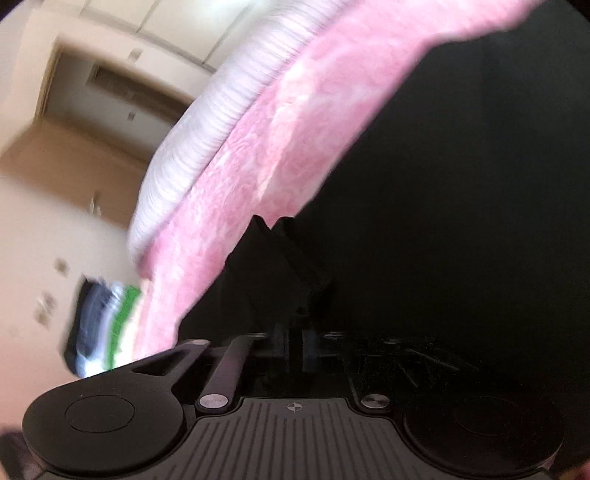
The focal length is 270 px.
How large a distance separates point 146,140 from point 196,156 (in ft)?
10.388

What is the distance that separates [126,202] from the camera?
76.35 inches

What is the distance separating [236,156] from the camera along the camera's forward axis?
20.67 inches

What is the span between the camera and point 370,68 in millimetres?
267

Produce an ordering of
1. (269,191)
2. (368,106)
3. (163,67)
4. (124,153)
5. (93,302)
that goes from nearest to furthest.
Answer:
(368,106) → (269,191) → (93,302) → (163,67) → (124,153)

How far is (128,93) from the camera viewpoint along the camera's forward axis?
249.6 centimetres

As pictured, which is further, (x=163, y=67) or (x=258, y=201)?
(x=163, y=67)

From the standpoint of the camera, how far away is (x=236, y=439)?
4.6 centimetres

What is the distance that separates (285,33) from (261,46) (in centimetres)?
6.6

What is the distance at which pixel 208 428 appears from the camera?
0.158 feet

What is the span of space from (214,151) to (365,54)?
510 mm

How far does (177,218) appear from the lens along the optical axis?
78.1 cm

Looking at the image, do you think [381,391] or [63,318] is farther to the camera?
[63,318]

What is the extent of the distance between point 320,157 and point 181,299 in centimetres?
34.6

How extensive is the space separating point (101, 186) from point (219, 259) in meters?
2.162

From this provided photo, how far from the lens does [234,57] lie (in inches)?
21.76

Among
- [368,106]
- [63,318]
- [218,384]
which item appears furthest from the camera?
[63,318]

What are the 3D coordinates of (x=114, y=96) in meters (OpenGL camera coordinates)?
(-2.169, 1.905, -2.354)

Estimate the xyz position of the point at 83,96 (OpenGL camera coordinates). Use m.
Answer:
(-2.482, 1.875, -2.090)

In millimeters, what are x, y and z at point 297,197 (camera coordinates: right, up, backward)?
(2, 58, -273)

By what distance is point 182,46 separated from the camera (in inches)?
57.73

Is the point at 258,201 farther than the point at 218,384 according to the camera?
Yes

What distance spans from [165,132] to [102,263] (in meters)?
2.186
